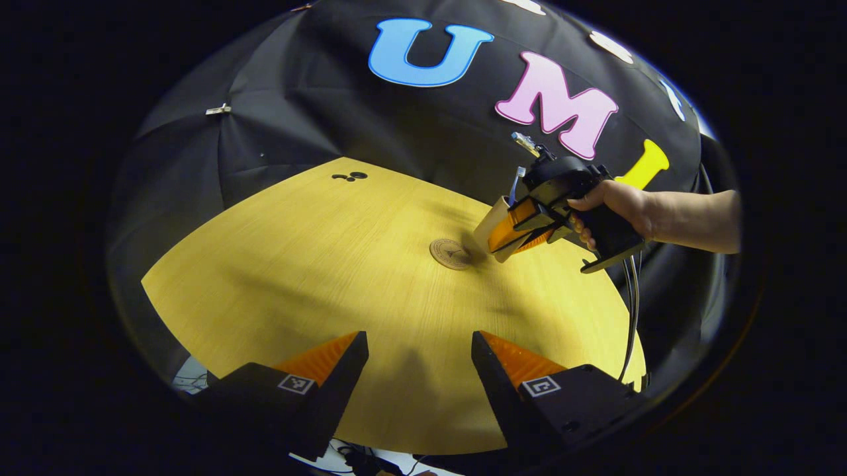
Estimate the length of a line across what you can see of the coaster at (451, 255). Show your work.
Actual size ≈ 8.5 cm
Edge pixels: (431, 244), (470, 263)
Apparent size = √((470 - 431)² + (263 - 244)²) = 43 px
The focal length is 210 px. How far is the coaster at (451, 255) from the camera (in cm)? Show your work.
Depth = focal length · actual size / apparent size = 210 · 8.5 / 43 = 41.5 cm
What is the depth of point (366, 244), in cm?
34.3
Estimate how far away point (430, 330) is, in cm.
24.5
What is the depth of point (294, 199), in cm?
38.2
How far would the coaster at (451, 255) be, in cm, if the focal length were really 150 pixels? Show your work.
Depth = focal length · actual size / apparent size = 150 · 8.5 / 43 = 29.7 cm
